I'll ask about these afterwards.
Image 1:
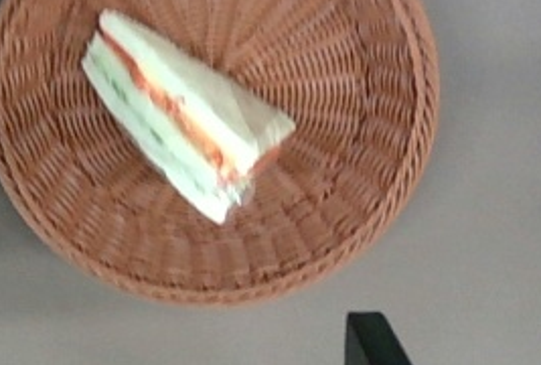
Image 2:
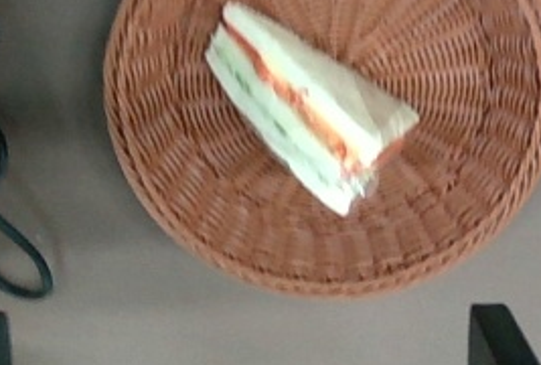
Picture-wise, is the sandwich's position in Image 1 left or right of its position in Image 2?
Left

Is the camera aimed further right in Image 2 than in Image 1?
No

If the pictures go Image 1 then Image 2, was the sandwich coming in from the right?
No

